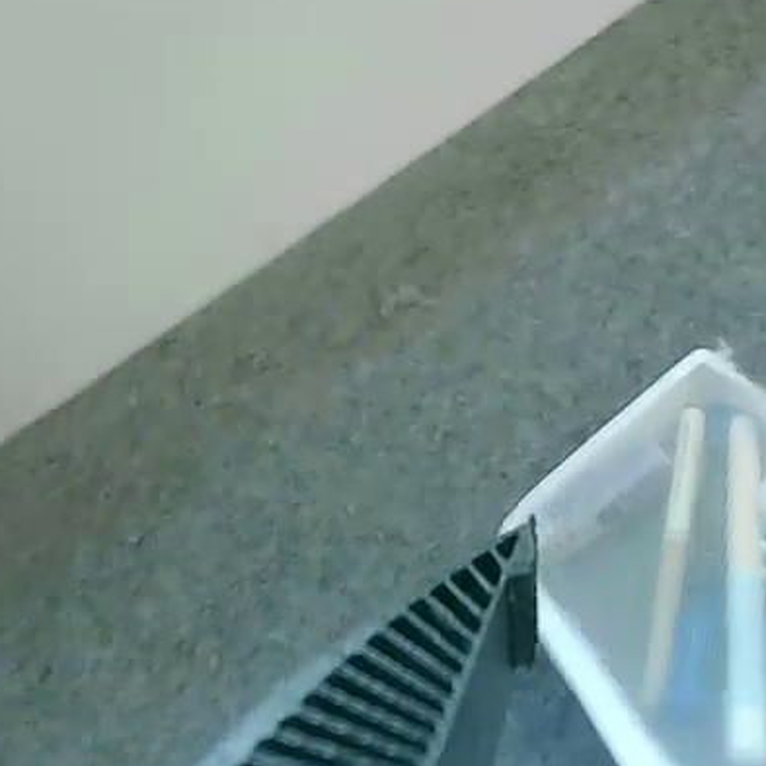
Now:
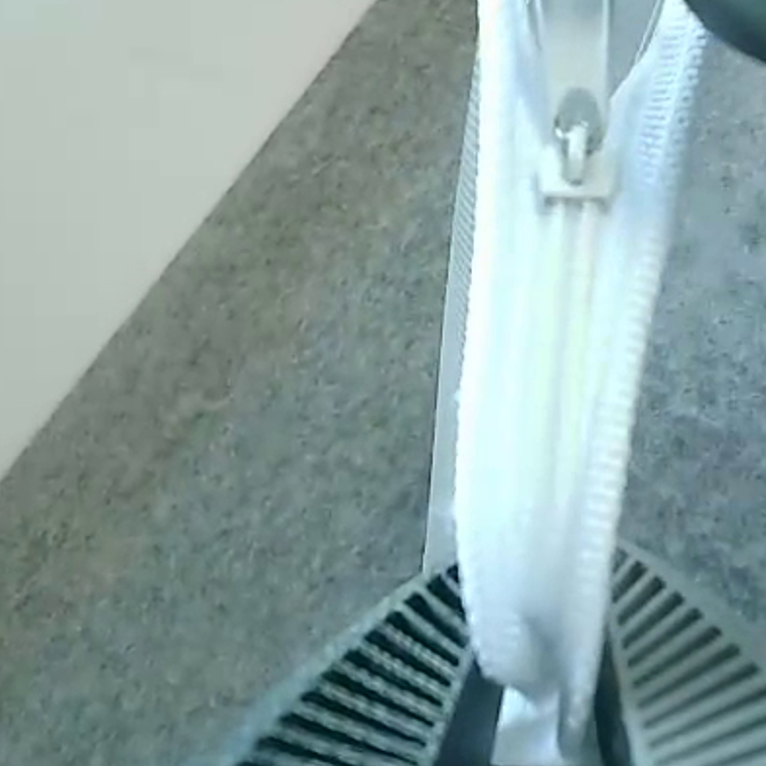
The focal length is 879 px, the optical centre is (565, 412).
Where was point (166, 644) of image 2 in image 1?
[347, 480]
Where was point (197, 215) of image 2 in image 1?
[438, 132]
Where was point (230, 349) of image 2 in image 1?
[449, 260]
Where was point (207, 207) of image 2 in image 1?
[448, 128]
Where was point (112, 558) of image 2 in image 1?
[310, 397]
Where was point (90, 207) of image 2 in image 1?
[362, 98]
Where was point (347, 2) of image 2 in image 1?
out of view
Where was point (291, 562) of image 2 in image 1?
[469, 450]
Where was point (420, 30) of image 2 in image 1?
[680, 40]
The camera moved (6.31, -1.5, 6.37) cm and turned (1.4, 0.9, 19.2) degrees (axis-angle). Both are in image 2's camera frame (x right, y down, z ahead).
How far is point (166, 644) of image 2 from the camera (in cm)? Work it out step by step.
Same point in image 1: (347, 480)
Lens distortion: small
Corrected for the turn = (347, 480) rotated by (-1.4, -0.9, -19.2) degrees = (370, 572)
Disparity in x = 370 − 166 = 204 px
Pixels from centre = 370 − 565 = -195 px
Depth = (focal length × move right − pixels from centre × move ahead) ÷ disparity = (879 × 6.31 − (-195) × 6.37) ÷ 204 = (5546.49 − (-1242.15)) ÷ 204 = 6788.64 ÷ 204 = 33.3 cm
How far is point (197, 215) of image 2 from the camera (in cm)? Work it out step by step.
Same point in image 1: (438, 132)
Lens distortion: small
Corrected for the turn = (438, 132) rotated by (-1.4, -0.9, -19.2) degrees = (344, 213)
Disparity in x = 344 − 197 = 147 px
Pixels from centre = 344 − 565 = -221 px
Depth = (focal length × move right − pixels from centre × move ahead) ÷ disparity = (879 × 6.31 − (-221) × 6.37) ÷ 147 = (5546.49 − (-1407.77)) ÷ 147 = 6954.26 ÷ 147 = 47.3 cm
